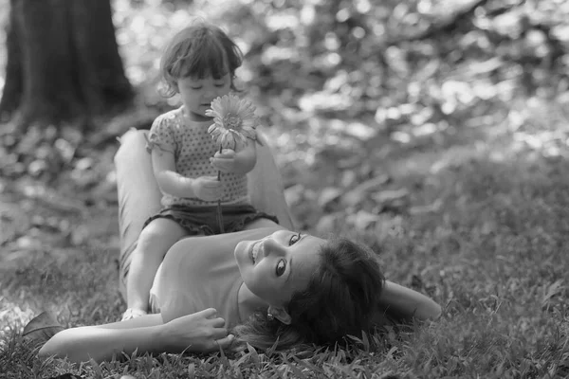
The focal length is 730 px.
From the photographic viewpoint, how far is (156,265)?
10.0 ft

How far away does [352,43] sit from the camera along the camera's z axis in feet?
26.7

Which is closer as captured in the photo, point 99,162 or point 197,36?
point 197,36

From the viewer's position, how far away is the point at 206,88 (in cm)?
304

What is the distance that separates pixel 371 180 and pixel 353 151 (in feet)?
2.45

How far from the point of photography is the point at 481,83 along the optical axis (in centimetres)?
693

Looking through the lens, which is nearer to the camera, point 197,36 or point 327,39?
point 197,36

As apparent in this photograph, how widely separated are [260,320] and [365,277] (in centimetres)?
42

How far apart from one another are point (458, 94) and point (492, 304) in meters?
4.02

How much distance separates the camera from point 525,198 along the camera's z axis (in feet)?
15.0

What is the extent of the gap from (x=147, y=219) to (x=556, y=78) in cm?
485

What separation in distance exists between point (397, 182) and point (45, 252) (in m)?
2.46

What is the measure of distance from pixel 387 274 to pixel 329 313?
43.1 inches

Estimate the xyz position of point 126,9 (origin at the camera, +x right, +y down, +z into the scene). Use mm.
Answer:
(-2437, -2774, 11305)

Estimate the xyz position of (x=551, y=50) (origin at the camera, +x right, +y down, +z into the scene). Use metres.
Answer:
(2.58, -1.34, 7.09)

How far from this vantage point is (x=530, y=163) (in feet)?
16.9

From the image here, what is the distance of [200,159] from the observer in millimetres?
3195

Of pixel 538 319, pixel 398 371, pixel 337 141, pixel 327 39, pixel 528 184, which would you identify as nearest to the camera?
pixel 398 371

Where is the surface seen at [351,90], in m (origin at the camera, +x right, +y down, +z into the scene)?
(0.67, -0.99, 7.35)

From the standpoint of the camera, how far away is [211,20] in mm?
9453

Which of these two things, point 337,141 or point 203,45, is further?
point 337,141

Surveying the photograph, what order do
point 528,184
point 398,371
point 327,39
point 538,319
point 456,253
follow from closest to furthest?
point 398,371 < point 538,319 < point 456,253 < point 528,184 < point 327,39

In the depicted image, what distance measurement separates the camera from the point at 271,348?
2.53 metres
